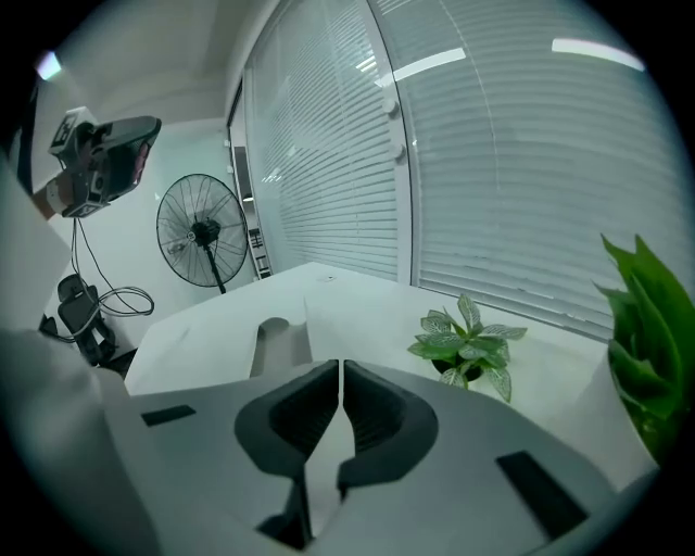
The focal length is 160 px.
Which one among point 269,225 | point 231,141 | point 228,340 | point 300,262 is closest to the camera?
point 228,340

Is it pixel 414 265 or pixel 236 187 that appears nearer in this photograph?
pixel 414 265

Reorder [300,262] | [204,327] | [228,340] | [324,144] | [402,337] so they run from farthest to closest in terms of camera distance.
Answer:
[300,262] > [324,144] > [204,327] > [228,340] > [402,337]

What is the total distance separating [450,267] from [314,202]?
491 millimetres

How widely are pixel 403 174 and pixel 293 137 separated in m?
0.524

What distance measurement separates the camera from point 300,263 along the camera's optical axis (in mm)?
816

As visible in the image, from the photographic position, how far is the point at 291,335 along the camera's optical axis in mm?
266

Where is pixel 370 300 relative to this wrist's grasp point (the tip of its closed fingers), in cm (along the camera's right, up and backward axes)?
(5.4, 0.7, -22.1)

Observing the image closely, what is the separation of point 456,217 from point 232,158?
225.6 centimetres

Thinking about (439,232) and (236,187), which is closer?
(439,232)

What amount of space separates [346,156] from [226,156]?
1.964 m

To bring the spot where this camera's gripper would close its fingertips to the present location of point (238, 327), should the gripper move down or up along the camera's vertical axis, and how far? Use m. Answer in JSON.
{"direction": "down", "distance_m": 0.048}

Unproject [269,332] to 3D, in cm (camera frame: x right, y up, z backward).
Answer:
(-14.2, -10.1, -27.5)

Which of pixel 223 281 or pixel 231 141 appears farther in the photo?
pixel 231 141

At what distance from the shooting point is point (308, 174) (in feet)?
1.730

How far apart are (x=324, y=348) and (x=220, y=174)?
2.208m

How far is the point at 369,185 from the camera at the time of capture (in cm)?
37.6

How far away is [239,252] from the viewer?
964 mm

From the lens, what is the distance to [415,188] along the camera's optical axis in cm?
29.5

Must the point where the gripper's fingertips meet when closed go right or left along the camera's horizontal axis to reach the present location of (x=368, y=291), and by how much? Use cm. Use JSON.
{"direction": "right", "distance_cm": 5.4}

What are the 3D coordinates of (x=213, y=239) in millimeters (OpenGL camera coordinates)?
(-916, 260, -923)

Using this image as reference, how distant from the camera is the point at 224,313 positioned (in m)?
0.342

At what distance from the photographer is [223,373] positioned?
18.6 cm

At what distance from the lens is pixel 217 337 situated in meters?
0.260

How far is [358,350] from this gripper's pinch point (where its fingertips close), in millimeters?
124

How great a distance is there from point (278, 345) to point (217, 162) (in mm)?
2225

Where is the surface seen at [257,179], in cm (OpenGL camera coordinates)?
(-58.2, 63.6, -89.7)
